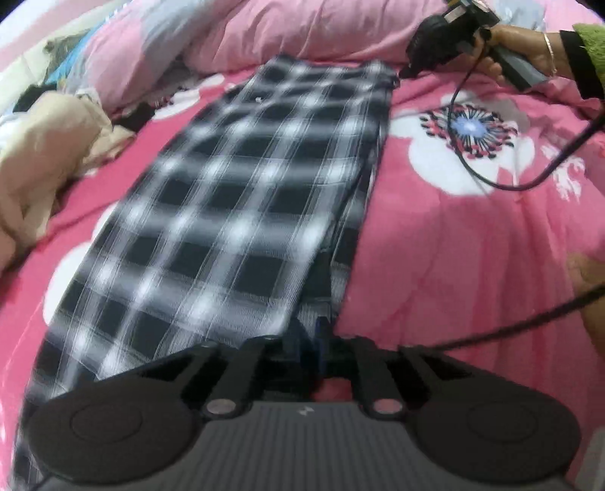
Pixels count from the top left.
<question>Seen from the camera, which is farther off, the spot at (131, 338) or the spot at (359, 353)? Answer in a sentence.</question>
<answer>Of the spot at (131, 338) and the spot at (359, 353), the camera is farther from the spot at (131, 338).</answer>
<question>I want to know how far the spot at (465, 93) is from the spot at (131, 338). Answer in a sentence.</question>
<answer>The Euclidean distance from the spot at (465, 93) to the spot at (131, 338) measures 43.8 centimetres.</answer>
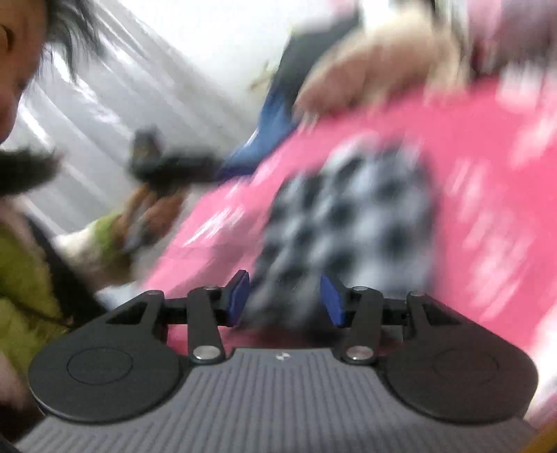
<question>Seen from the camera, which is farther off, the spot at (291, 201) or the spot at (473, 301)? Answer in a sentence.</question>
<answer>Of the spot at (291, 201) and the spot at (473, 301), the camera is farther from the spot at (291, 201).</answer>
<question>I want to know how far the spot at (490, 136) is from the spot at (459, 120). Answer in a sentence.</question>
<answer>The Euclidean distance from the spot at (490, 136) to the spot at (459, 120) measures 6.8 centimetres.</answer>
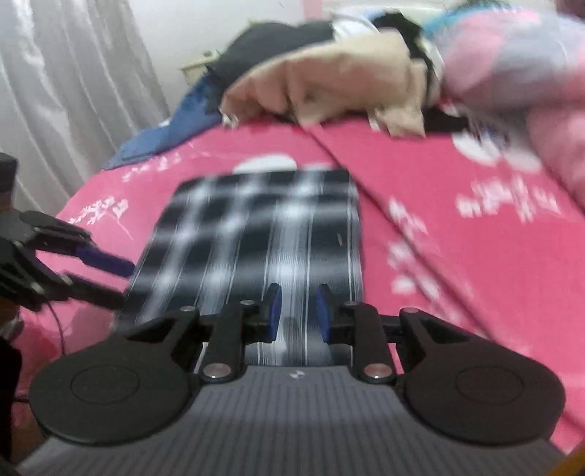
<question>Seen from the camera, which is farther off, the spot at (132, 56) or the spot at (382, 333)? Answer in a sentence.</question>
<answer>Of the spot at (132, 56) and the spot at (382, 333), the camera is farther from the spot at (132, 56).</answer>
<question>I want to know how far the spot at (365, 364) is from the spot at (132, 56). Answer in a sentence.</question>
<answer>The Euclidean distance from the spot at (365, 364) to the spot at (132, 56) measures 179.3 centimetres.</answer>
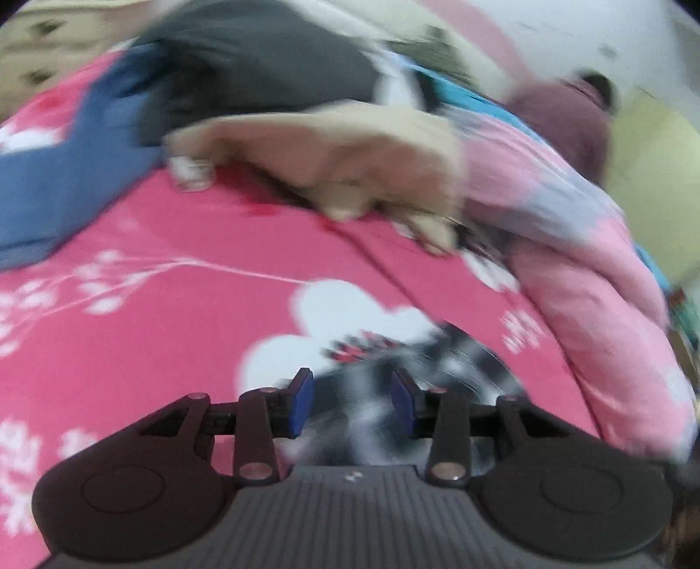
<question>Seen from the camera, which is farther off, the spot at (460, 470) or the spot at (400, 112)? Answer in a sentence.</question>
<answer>Of the spot at (460, 470) and the spot at (400, 112), the camera is farther from the spot at (400, 112).</answer>
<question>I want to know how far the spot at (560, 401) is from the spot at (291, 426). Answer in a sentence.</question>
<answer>The Euclidean distance from the spot at (560, 401) to the spot at (291, 426) measures 53.4 centimetres.</answer>
